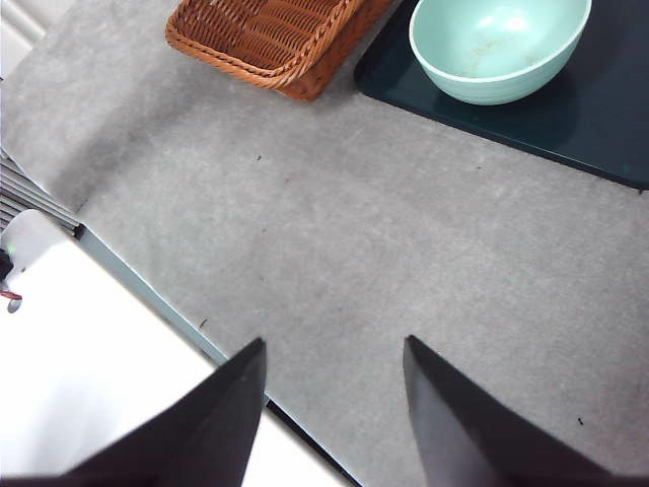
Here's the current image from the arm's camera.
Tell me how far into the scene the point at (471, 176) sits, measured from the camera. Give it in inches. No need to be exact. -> 13 in, roughly.
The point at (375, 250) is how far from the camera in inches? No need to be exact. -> Roughly 14 in.
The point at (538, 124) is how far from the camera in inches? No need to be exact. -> Approximately 13 in.
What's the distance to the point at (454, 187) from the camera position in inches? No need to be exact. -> The depth is 13 in.
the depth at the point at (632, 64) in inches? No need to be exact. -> About 13 in.
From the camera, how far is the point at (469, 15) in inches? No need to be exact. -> Roughly 14 in from the viewpoint.
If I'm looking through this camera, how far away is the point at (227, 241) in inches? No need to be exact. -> About 16 in from the camera.
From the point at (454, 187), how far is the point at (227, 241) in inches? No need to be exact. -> approx 8 in
